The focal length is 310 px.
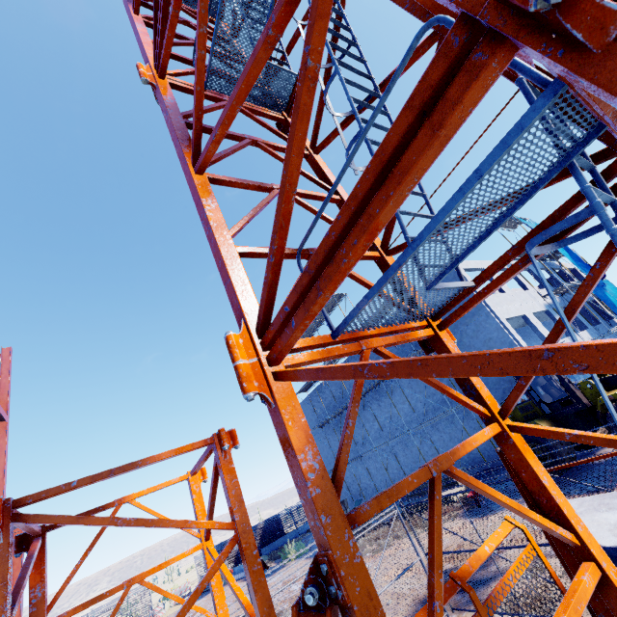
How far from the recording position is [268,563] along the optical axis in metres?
24.5

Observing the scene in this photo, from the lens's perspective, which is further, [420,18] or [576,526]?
[420,18]

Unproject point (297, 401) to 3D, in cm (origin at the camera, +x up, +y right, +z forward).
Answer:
(-70, -8, 233)

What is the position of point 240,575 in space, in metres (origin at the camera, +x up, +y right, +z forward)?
(-20.64, -5.26, 23.89)

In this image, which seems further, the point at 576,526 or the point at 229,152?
the point at 229,152

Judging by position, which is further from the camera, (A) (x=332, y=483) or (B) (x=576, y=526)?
(B) (x=576, y=526)

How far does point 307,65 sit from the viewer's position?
174 cm

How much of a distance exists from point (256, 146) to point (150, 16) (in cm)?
432

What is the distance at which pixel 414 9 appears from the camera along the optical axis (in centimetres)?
364

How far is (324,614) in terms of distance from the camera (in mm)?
1771

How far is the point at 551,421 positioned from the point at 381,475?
16.9 m

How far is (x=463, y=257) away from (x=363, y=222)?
1.53 m

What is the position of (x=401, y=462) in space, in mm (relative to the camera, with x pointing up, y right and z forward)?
(-12188, 7374, 24453)

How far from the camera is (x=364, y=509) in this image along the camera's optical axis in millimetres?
2096

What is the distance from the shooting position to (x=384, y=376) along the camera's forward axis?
145 cm

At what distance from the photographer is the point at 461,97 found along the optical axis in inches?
41.9

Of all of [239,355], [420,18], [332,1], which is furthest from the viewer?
[420,18]

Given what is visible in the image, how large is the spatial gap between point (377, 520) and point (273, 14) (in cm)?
2569

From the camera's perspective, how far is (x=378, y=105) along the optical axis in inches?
91.0

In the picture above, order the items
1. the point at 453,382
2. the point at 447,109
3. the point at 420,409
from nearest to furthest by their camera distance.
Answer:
the point at 447,109, the point at 453,382, the point at 420,409

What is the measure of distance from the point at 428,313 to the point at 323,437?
3198 centimetres

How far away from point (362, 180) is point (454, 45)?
0.56 metres

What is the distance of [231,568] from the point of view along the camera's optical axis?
26844 mm
